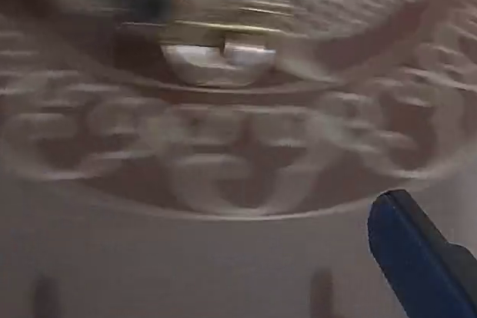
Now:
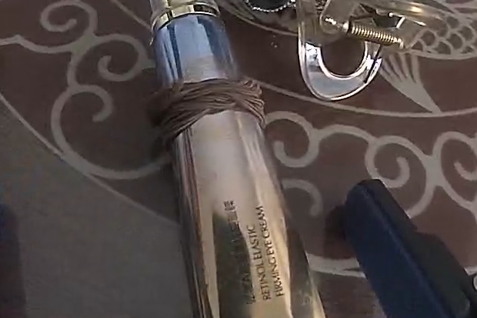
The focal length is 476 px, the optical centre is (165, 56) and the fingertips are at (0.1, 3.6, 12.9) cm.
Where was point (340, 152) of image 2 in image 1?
[243, 126]
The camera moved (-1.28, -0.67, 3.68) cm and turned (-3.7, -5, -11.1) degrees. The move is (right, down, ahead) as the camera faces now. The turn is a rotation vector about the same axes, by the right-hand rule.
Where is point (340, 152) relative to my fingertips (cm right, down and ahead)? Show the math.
Match in image 1: (243, 126)
Lens distortion: too large to triangulate
Depth ~ 12.9 cm
Right of the camera ~ 5.0 cm
Down from the camera ~ 2.8 cm
Offset = (right, down, depth) - fingertips = (5.0, 2.8, 12.9) - (0.1, 3.6, 12.9) = (4.9, -0.8, 0.0) cm
Between the fingers? maybe
